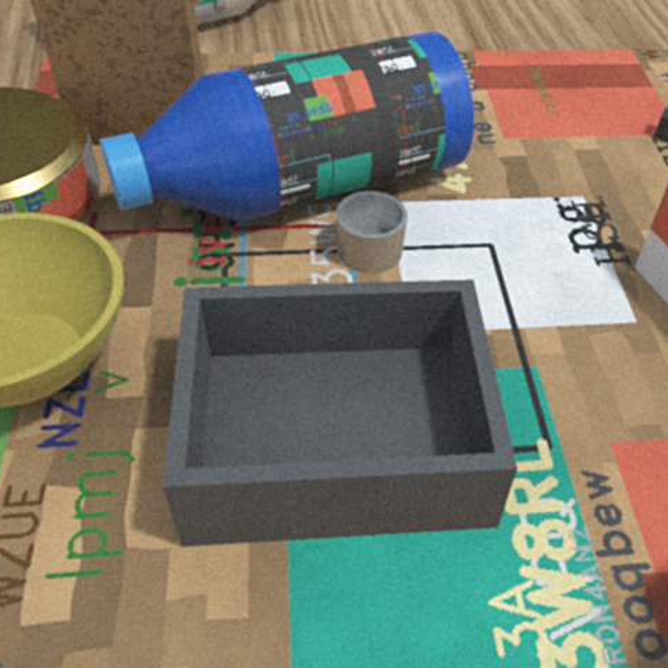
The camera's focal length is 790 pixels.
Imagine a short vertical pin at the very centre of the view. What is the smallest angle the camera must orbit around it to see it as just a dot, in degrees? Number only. 41
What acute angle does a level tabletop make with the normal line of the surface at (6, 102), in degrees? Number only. 90
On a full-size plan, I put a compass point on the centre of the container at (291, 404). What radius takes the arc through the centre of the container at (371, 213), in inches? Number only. 4.0
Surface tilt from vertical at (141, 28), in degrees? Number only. 0
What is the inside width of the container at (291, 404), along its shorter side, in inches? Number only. 2.8
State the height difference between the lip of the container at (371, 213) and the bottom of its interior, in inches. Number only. 0.7
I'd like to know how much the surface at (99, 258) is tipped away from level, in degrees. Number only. 72
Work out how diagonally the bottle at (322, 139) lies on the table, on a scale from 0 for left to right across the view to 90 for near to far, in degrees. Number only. 23
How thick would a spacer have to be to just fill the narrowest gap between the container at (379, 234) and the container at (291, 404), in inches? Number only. 1.7
